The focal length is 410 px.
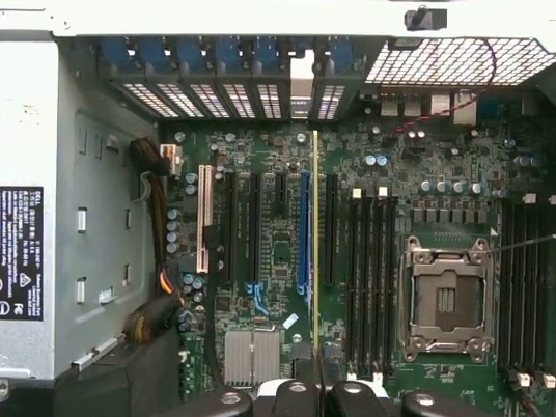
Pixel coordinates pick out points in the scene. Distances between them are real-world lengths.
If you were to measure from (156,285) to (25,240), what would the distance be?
0.491 ft

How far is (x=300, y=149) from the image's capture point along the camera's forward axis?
0.336 metres

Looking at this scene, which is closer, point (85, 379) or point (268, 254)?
point (85, 379)

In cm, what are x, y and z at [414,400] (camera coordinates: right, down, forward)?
(3.4, 4.7, 9.8)

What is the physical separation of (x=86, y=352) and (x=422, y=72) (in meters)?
0.270

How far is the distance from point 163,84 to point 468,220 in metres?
0.248

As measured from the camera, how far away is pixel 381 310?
0.328 metres

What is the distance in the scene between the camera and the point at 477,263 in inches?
12.65

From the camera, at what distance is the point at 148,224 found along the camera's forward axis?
321mm

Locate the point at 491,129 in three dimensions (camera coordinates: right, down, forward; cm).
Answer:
(17.4, -6.5, 33.0)

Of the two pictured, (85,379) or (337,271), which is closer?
(85,379)

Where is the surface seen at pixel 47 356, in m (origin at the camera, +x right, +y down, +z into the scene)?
(-0.111, 0.071, 0.195)

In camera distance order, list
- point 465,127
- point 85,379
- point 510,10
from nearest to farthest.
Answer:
point 510,10
point 85,379
point 465,127

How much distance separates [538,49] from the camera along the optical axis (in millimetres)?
230

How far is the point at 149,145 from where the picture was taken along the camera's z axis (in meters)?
0.274

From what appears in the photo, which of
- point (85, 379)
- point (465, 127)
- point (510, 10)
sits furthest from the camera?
point (465, 127)

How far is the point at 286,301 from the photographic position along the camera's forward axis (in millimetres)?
334

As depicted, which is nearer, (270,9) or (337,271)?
(270,9)

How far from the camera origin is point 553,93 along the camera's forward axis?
0.900ft

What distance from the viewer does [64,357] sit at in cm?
20.4

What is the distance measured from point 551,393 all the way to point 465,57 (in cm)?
27.8

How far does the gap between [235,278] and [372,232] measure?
0.386 ft

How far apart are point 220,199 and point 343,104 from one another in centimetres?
12.6
